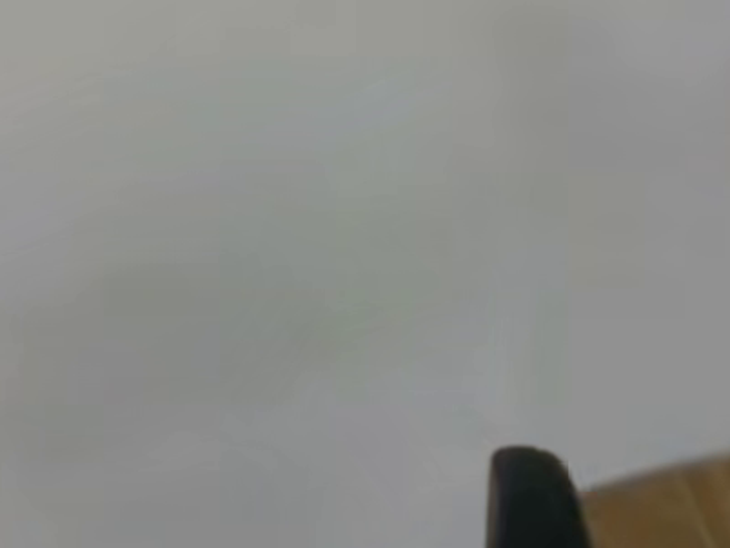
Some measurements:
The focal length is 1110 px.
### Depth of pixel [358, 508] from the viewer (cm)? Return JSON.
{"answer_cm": 47}

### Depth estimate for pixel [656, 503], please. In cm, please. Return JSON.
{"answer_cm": 118}

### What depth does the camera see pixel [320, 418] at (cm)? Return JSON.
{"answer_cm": 49}

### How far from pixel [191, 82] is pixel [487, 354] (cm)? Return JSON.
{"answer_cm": 20}

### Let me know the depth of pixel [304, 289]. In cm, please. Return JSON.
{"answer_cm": 51}

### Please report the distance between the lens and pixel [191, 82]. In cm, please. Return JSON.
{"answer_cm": 56}

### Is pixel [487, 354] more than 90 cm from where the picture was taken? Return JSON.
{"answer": false}

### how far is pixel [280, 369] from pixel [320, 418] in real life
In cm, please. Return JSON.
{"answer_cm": 3}

